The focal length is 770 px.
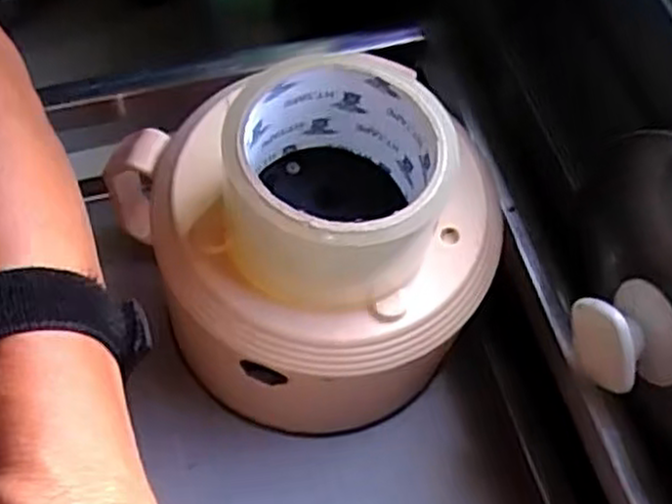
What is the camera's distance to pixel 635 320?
31.8cm

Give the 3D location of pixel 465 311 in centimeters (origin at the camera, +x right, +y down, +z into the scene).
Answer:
(5.7, 2.6, 34.3)

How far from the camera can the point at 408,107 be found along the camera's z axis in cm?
32.7

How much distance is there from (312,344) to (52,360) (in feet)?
0.43

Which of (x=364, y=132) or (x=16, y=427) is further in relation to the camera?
(x=364, y=132)

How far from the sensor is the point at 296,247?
337 millimetres

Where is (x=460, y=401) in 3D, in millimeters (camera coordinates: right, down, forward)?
(69, 83, 433)

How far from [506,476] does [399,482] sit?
0.189ft

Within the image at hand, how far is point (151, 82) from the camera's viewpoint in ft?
1.35

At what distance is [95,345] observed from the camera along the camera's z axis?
9.02 inches

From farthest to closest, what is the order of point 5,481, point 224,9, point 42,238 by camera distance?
1. point 224,9
2. point 42,238
3. point 5,481

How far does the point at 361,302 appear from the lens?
0.33 meters

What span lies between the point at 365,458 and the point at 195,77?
23.0 centimetres

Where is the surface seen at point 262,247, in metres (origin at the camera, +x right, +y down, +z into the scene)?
(-0.032, -0.002, 0.338)

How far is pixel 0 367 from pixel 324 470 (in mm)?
258

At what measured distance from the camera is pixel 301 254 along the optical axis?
1.102 ft

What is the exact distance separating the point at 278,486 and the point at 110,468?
0.24 meters

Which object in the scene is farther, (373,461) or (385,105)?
(373,461)

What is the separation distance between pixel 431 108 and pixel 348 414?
7.45 inches

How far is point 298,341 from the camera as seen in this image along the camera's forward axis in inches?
12.75

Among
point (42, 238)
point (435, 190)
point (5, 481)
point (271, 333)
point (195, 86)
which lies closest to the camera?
point (5, 481)

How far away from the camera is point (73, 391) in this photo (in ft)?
0.69
